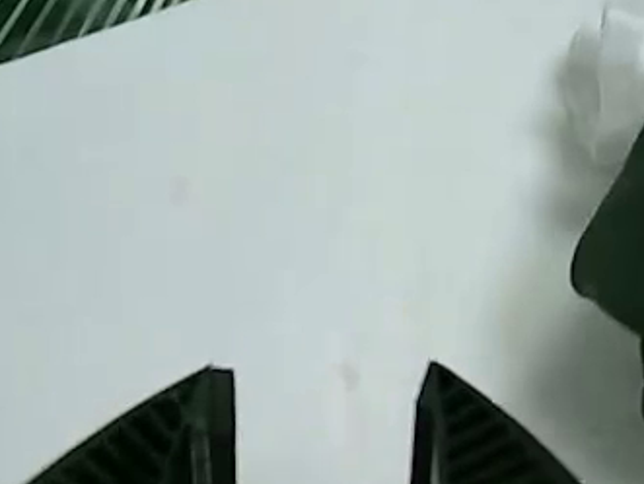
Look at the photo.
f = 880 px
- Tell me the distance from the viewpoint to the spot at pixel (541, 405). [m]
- The spot at pixel (541, 405) appears at a camera distance of 0.248 m.
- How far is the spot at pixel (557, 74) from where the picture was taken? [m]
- The depth of the spot at pixel (557, 74) is 0.342 m.
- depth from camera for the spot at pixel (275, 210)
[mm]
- The distance from the camera to the spot at pixel (275, 210) is 354 mm.
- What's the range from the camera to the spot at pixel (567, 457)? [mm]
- The spot at pixel (567, 457) is at a depth of 235 mm.
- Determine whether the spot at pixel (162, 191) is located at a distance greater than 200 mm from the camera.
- yes
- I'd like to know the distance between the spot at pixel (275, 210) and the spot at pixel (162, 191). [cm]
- Measured in 3D, the distance from the spot at pixel (275, 210) to the spot at pixel (162, 191) is 6.9 cm.
